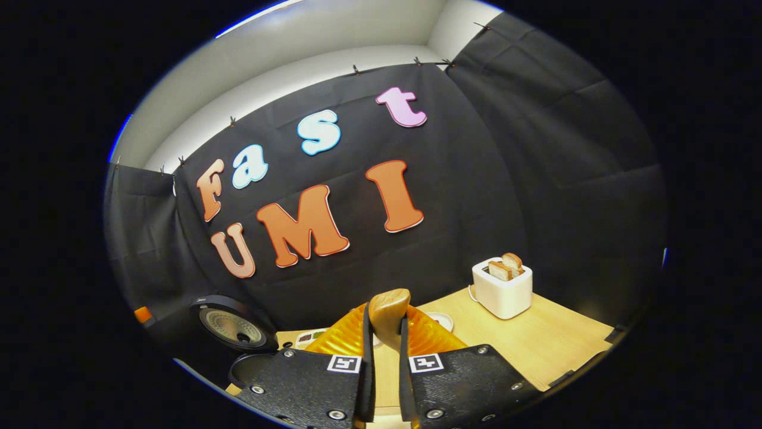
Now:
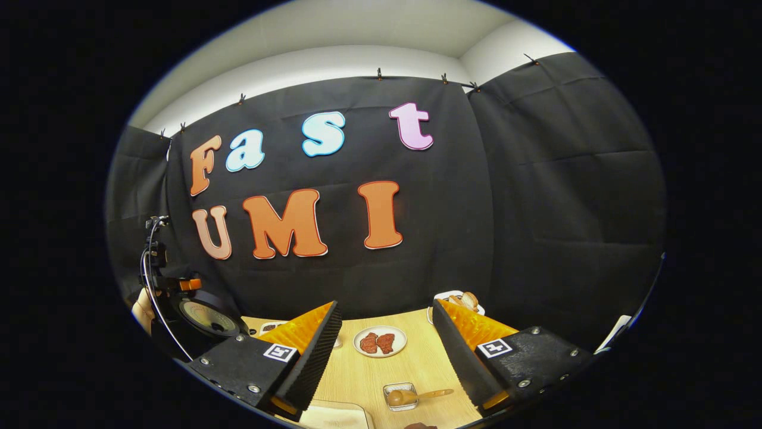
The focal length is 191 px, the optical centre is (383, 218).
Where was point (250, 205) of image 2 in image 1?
[264, 216]
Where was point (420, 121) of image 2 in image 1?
[408, 101]
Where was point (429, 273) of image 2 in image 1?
[460, 246]
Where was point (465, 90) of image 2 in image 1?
[441, 68]
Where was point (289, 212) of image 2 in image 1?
[302, 213]
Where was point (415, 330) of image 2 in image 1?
[460, 311]
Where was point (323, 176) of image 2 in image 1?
[328, 170]
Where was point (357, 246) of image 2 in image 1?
[378, 232]
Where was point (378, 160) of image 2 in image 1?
[378, 144]
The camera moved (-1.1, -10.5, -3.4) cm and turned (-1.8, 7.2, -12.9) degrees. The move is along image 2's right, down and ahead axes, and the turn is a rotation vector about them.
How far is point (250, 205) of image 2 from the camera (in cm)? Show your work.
Same point in image 1: (264, 216)
Lens distortion: too large to triangulate
Depth by eye ~ 67.1 cm
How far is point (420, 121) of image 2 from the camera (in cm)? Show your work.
Same point in image 1: (408, 101)
Lens distortion: too large to triangulate
Depth by eye ~ 75.7 cm
